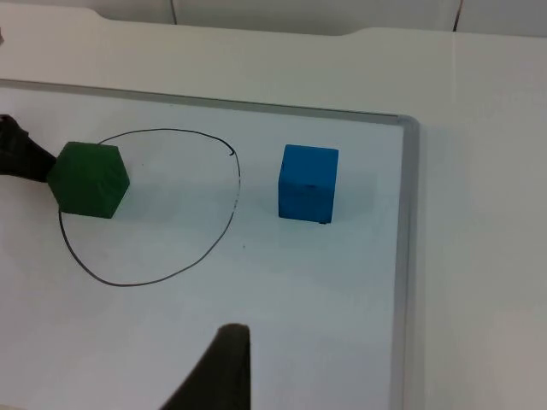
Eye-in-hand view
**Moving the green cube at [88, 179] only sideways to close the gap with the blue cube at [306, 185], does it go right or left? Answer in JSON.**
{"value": "right"}

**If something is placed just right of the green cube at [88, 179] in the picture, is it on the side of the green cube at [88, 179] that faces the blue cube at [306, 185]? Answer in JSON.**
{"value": "yes"}

